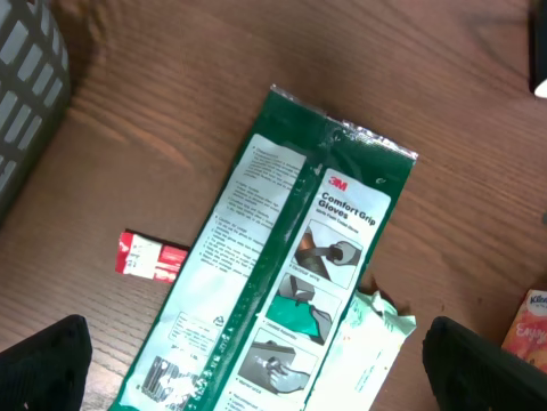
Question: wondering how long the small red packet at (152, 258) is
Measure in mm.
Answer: Best guess, 53 mm.

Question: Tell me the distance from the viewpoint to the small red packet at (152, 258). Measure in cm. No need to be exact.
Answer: 30 cm or so.

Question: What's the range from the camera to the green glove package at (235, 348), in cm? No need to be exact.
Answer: About 28 cm.

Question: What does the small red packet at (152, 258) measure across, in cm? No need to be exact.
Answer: About 3 cm across.

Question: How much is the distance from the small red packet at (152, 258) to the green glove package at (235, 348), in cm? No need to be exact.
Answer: Best guess: 10 cm.

